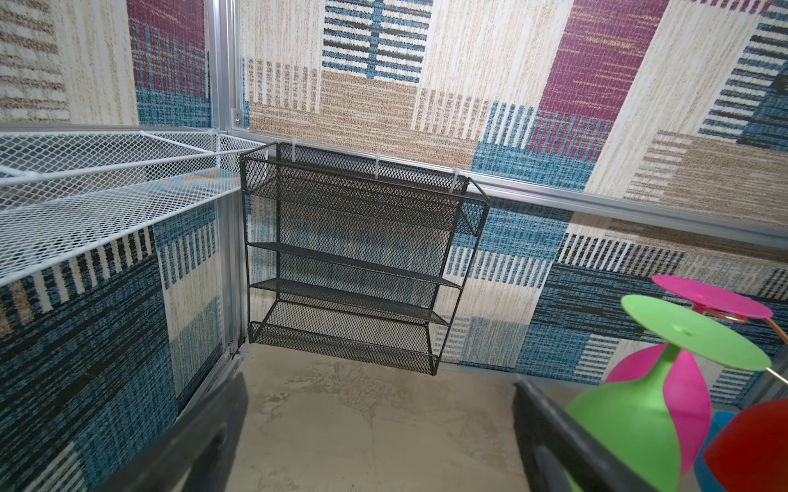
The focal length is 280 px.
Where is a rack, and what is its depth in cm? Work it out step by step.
Position in the image: (354, 226)
Opposite edges: (245, 237), (466, 278)
Size in the image = √((466 − 245)² + (278 − 237)²) = 225 px
Physical size ≈ 45.6 cm
Distance = focal length × physical size / size in the image = 280 × 45.6 / 225 = 56.7 cm
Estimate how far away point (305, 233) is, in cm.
53.8
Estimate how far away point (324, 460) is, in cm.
40.2
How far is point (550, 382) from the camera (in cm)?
62.1
